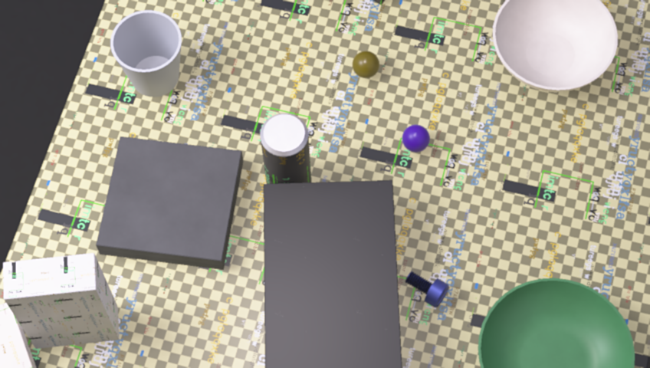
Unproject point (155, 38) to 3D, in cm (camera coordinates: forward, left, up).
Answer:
(174.3, 20.5, 17.5)

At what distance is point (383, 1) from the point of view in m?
1.798

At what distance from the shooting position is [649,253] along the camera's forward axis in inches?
65.17

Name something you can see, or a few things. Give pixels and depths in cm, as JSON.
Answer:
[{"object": "box", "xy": [61, 300], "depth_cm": 149.5}]

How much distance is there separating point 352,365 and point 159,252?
0.862 feet

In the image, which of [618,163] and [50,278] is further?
[618,163]

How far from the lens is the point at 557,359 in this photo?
1.600 metres

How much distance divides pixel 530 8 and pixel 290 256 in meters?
0.446

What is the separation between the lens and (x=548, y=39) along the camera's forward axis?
1770 mm

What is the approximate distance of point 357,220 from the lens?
63.50 inches

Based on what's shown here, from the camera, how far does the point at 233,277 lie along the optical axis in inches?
65.06

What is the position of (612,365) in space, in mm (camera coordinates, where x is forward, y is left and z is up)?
(1585, -315, -199)

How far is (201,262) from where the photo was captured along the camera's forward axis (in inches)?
64.71

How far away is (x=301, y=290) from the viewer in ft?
5.182

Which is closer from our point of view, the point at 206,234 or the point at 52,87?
the point at 206,234

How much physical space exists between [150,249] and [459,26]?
476mm

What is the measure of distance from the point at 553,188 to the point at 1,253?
101.7 centimetres

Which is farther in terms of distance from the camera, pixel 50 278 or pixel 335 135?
pixel 335 135
